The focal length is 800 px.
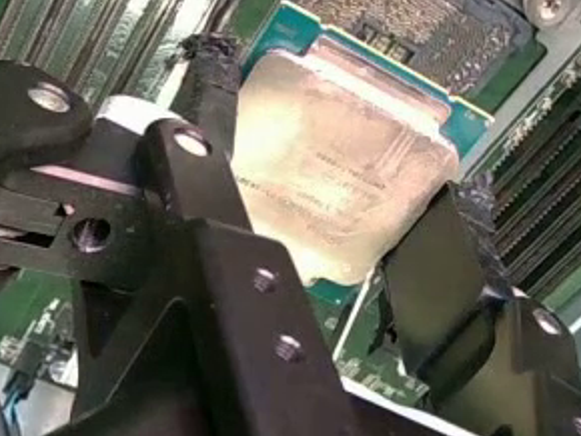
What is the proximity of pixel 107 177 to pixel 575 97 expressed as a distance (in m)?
0.125

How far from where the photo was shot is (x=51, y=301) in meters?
0.229

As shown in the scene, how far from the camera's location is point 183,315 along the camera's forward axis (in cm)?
8.4

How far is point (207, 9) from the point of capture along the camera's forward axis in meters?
0.175

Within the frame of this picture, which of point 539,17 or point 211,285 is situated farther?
point 539,17

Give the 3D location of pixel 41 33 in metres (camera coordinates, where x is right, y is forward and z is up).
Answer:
(-0.056, 0.177, 0.042)

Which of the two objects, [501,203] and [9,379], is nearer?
[501,203]

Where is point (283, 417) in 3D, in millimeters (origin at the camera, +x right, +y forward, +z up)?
(-1, 69, -17)

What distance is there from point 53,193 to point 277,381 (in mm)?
42

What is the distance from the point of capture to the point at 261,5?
0.174 meters

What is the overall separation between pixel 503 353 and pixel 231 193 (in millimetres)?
46

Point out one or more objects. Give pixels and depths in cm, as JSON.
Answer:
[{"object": "cpu", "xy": [319, 185], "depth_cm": 14.9}]

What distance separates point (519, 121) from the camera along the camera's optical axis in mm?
192

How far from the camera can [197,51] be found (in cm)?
13.9

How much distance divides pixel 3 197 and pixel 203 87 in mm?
44

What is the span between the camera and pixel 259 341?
7.6cm

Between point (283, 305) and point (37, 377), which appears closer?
point (283, 305)

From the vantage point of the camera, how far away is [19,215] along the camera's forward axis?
98 millimetres
